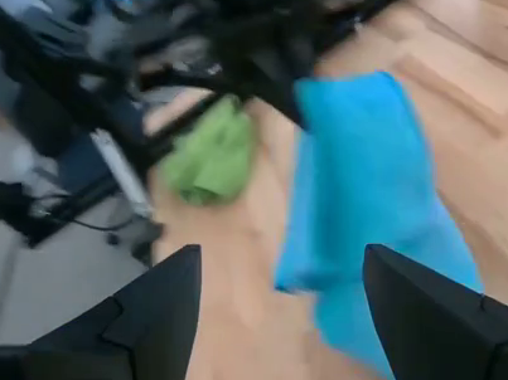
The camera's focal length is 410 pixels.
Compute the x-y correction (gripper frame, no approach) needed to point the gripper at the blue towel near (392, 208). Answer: 7.1cm right, 3.8cm down
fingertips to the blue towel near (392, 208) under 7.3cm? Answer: No
